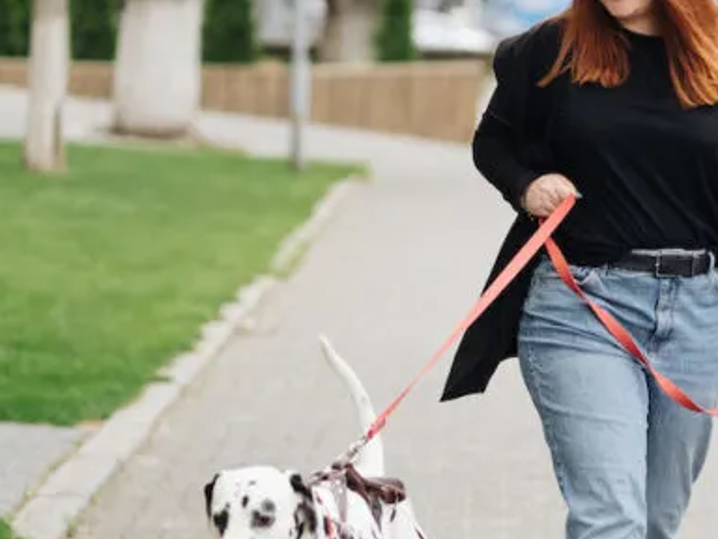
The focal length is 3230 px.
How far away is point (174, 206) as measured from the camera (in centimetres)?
2474

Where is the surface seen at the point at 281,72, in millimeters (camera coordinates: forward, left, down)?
(43760, 1044, -2662)

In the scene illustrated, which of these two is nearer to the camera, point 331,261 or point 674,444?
point 674,444

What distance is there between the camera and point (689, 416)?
23.2ft

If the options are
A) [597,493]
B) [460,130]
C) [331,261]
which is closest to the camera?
[597,493]

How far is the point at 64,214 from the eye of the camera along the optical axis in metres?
23.0

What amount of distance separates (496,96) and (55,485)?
424 centimetres

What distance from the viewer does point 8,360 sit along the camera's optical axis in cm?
1411

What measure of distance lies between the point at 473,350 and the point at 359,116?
35.8m

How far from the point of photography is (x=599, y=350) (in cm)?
691

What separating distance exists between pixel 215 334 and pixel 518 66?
9.11m

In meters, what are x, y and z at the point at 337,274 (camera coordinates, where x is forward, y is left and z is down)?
(20.33, 0.13, 0.03)

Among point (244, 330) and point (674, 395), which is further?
point (244, 330)

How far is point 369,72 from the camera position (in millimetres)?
42116

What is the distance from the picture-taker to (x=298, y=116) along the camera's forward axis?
31546 mm

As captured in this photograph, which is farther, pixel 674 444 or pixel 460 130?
pixel 460 130

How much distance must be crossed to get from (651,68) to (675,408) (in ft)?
2.49

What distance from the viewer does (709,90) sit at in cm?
682

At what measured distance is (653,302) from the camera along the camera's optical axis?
693 centimetres

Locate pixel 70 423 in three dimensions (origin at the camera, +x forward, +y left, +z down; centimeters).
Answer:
(1242, 110, 59)

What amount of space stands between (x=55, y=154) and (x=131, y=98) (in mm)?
7293

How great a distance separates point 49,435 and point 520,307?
522 centimetres

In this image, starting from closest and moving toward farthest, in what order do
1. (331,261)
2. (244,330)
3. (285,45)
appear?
(244,330) < (331,261) < (285,45)
